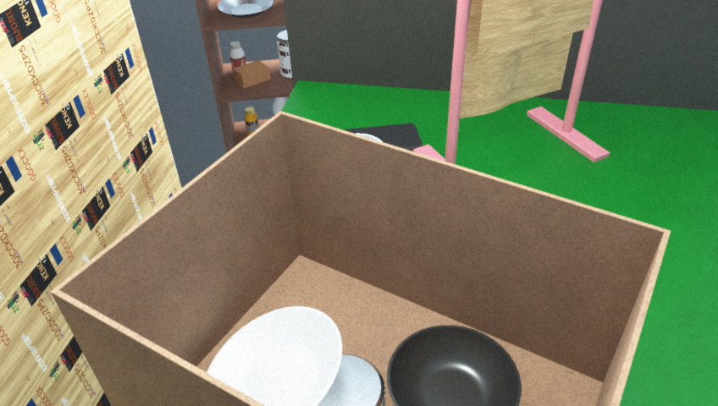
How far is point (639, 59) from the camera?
1010mm

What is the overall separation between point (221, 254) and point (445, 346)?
263mm

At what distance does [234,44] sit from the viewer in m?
1.902

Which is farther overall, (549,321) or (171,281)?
(549,321)

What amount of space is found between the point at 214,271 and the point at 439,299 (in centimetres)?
25.6

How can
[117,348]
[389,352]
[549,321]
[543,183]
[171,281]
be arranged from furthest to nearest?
[543,183], [389,352], [549,321], [171,281], [117,348]

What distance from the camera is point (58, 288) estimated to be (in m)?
0.469

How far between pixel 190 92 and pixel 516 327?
2459 mm

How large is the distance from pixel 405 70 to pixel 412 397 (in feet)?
2.160

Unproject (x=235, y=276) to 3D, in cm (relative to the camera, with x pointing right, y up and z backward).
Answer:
(-13.9, -8.2, -68.0)

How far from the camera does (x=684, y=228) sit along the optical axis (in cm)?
81.9

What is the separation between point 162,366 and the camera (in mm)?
433

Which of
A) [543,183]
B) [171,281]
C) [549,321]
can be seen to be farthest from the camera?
[543,183]

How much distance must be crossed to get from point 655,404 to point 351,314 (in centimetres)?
33.7

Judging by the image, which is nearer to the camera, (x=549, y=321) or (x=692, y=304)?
(x=549, y=321)

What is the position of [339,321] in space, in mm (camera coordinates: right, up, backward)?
(-22, -140, -710)

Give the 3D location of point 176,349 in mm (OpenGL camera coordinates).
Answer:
(-189, -152, -626)

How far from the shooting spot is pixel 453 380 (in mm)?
641

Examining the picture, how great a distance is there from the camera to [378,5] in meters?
1.039

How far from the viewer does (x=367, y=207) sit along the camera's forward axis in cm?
67.3

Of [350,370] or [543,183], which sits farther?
[543,183]

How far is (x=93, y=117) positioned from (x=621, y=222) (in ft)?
2.991

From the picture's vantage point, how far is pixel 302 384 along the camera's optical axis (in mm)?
602
